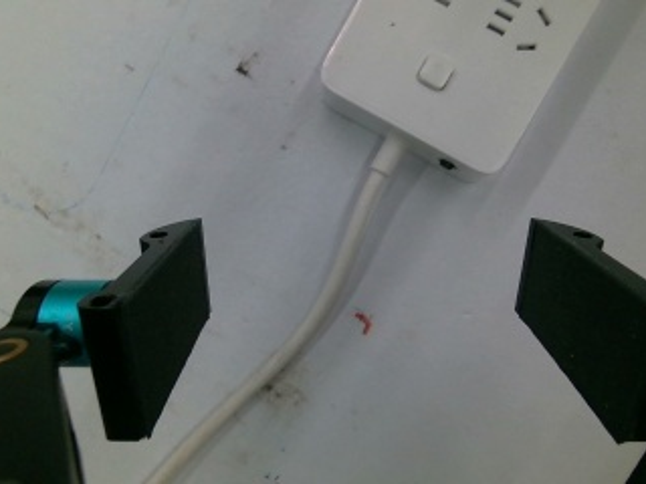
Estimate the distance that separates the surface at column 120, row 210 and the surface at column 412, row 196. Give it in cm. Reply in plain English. The real-world distance between the surface at column 120, row 210 and the surface at column 412, row 196 is approximately 14.5 cm.
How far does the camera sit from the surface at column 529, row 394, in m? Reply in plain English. The distance between the lens and the surface at column 529, row 394 is 0.206 m.
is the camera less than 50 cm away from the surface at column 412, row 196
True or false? true
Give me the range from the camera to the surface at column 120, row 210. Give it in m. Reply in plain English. The surface at column 120, row 210 sits 0.219 m from the camera.
